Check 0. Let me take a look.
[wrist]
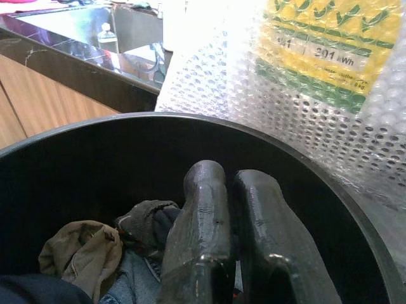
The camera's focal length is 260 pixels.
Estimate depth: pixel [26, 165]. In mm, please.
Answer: Approx. 213 millimeters.
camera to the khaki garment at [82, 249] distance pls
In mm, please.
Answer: Approx. 268 millimeters.
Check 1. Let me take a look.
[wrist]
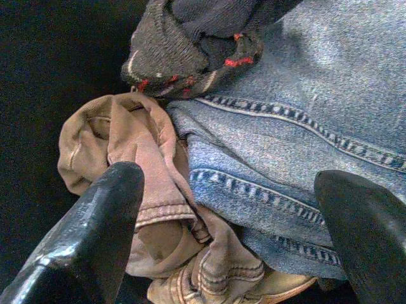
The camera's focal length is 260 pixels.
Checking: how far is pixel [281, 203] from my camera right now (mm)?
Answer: Approx. 146 millimeters.
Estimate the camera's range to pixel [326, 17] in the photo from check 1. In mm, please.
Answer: Approx. 165 millimeters.
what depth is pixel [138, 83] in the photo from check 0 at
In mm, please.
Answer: Approx. 531 millimeters.
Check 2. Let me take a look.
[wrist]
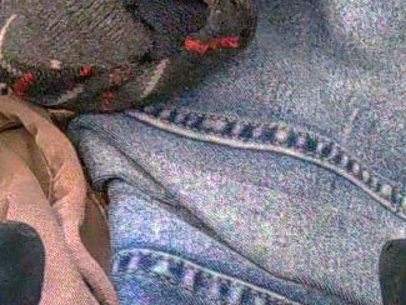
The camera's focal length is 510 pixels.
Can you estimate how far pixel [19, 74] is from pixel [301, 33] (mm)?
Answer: Approx. 103 millimeters.
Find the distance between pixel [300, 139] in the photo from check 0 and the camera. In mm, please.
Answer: Approx. 219 millimeters.
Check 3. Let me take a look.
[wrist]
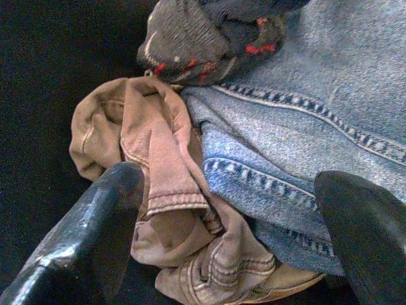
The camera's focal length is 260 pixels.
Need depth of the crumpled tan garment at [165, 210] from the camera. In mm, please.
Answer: Approx. 130 millimeters.
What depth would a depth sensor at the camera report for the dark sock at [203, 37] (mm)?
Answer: Approx. 143 millimeters.
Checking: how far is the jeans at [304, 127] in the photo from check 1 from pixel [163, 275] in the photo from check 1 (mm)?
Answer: Approx. 127 millimeters.
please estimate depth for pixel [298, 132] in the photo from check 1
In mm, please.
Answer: Approx. 162 millimeters.
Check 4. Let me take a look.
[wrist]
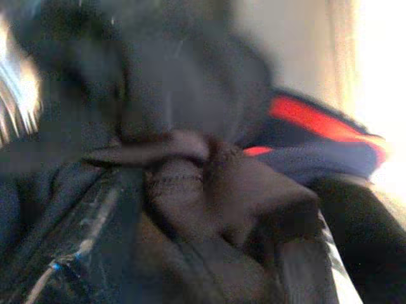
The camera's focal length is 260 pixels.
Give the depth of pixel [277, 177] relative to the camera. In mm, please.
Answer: Approx. 82 millimeters.
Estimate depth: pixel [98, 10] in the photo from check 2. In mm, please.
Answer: Approx. 152 millimeters.
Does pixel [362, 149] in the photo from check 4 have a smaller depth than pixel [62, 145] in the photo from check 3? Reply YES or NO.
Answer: YES.
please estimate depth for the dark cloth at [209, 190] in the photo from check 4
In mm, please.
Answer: Approx. 87 millimeters.
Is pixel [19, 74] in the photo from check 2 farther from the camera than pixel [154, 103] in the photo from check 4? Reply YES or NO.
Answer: YES.
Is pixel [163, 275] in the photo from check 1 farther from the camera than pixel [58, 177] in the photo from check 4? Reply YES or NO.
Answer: YES.
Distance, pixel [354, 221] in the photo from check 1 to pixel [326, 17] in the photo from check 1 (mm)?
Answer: Approx. 144 millimeters.
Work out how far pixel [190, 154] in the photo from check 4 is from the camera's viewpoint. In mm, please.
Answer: Approx. 90 millimeters.
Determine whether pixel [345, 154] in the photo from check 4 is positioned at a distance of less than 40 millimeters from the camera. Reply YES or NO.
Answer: NO.
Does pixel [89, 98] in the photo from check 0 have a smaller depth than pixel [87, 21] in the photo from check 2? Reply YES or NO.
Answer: NO.
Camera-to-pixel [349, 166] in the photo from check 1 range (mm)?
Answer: Approx. 161 millimeters.
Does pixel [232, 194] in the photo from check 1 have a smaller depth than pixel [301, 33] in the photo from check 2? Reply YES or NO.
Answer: YES.
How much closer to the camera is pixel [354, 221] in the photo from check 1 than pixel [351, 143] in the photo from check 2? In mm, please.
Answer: 108 millimeters.
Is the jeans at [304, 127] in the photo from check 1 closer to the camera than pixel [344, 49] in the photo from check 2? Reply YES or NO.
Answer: YES.
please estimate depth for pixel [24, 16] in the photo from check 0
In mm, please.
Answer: Approx. 912 millimeters.
